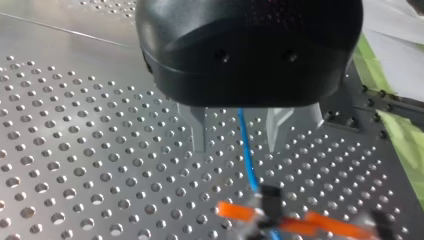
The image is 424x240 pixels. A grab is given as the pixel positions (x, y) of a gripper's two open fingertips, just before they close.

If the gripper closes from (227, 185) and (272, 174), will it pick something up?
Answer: Yes

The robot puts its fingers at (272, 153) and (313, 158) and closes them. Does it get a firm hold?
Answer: No

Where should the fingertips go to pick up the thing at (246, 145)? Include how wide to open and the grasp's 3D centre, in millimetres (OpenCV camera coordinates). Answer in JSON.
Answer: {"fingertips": [[232, 145], [258, 148]], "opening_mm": 28, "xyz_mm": [30, 17, 300]}

